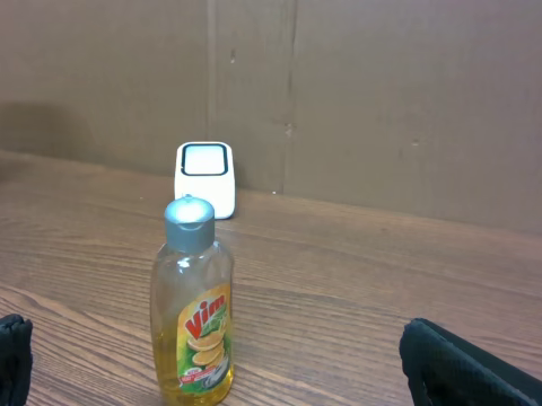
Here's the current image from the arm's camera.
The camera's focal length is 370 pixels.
Q: gap between jaw tips and the yellow bottle at (191, 310)? Tell me briefly.
A: The gap is 14.4 cm.
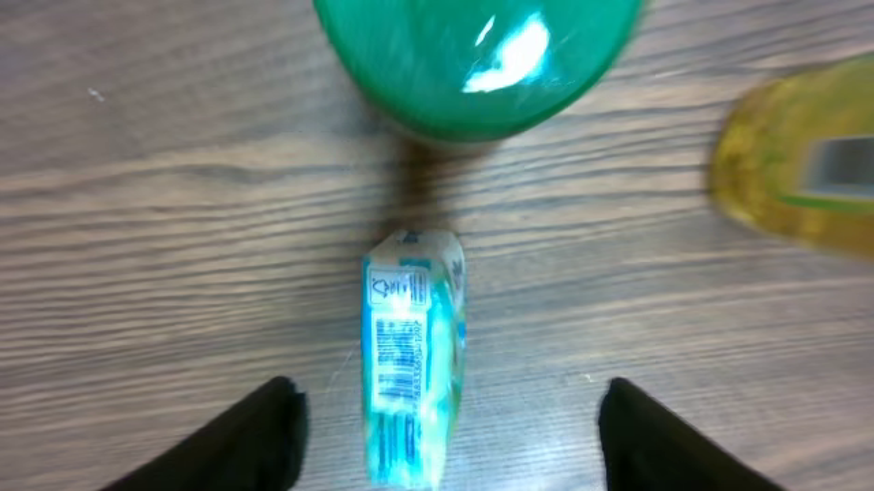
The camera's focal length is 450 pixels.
Q: gap between jaw tips and the yellow bottle at (794, 156)? Tell me briefly.
A: The gap is 13.0 cm.
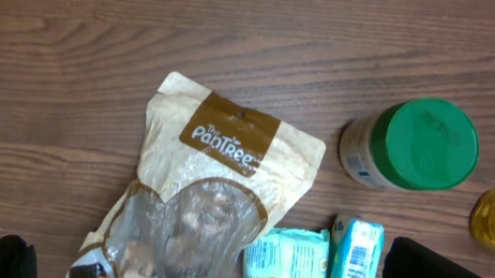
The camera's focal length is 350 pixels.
Q: gap between jaw tips and the green-lidded jar at (409, 145)? Tell me briefly.
A: The gap is 21.0 cm.
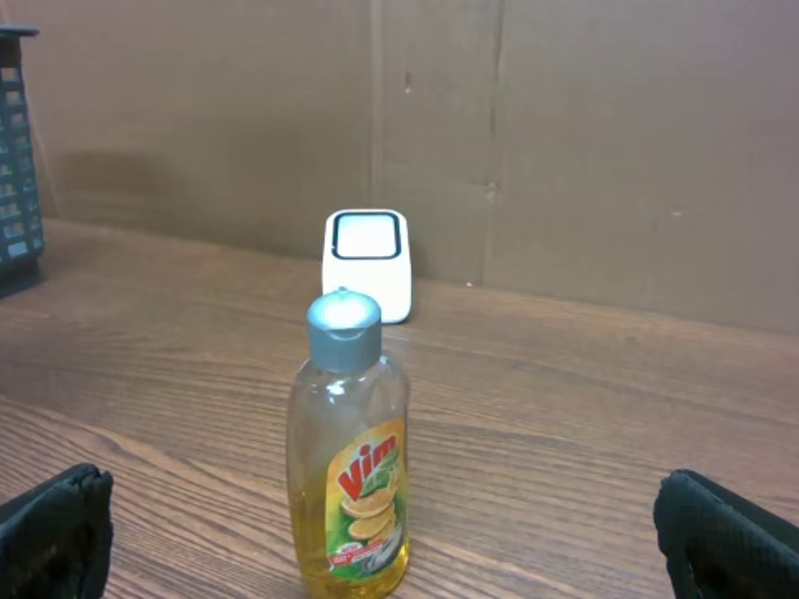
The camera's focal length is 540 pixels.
Q: gap between jaw tips and the yellow bottle at (347, 430)? Tell me briefly.
A: The gap is 13.8 cm.
